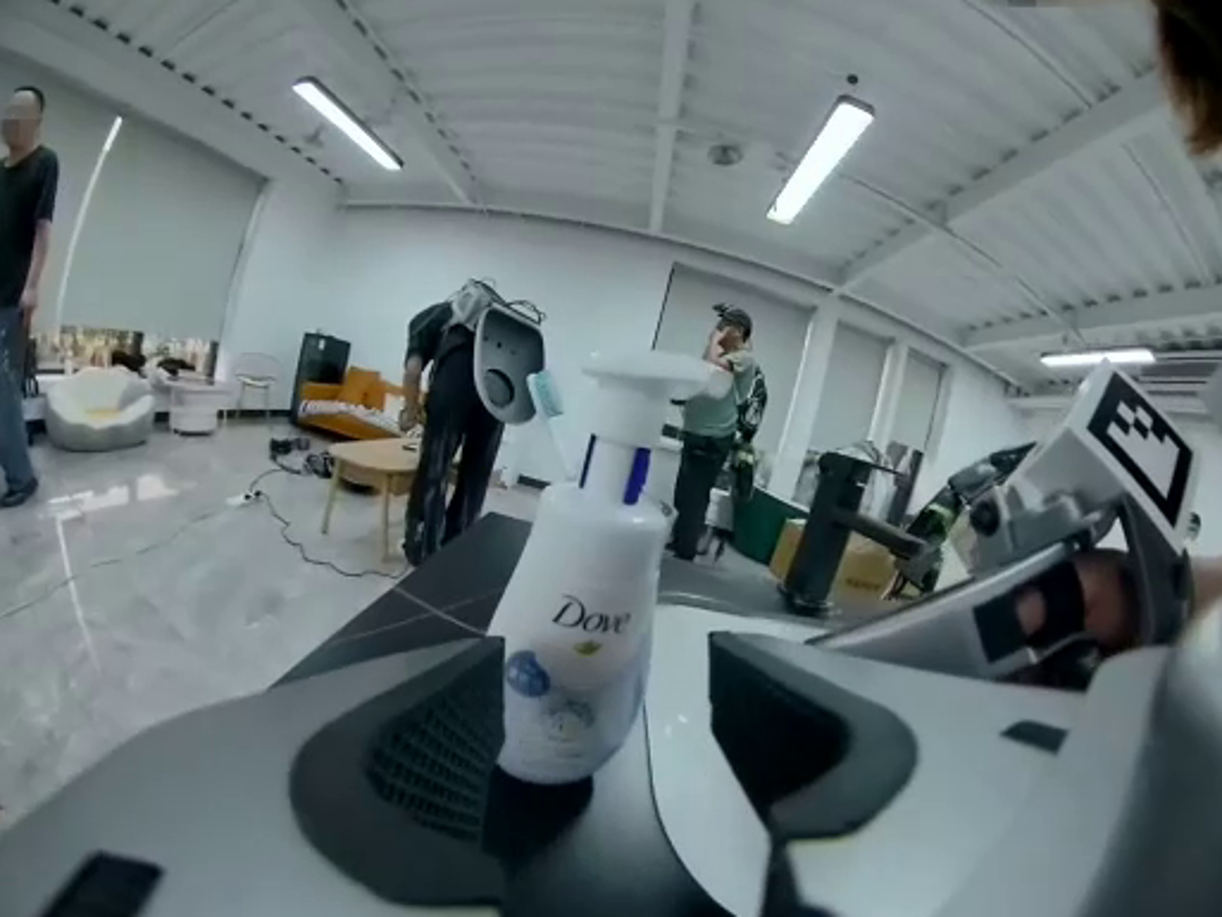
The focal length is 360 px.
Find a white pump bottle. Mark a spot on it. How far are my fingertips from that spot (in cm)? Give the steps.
Where the fingertips would meet: at (626, 631), depth ≈ 11.0 cm
White pump bottle: at (580, 596), depth ≈ 10.5 cm
Ahead = object depth − fingertip depth = 10.5 − 11.0 = -0.5 cm
Right of the fingertips ≈ -1.5 cm
Down from the fingertips ≈ -1.4 cm
Straight-line distance = √(ahead² + right² + down²) = √((-0.5)² + (-1.5)² + (-1.4)²) = 2.1 cm
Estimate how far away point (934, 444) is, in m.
3.285
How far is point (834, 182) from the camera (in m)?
1.848
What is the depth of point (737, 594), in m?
0.394
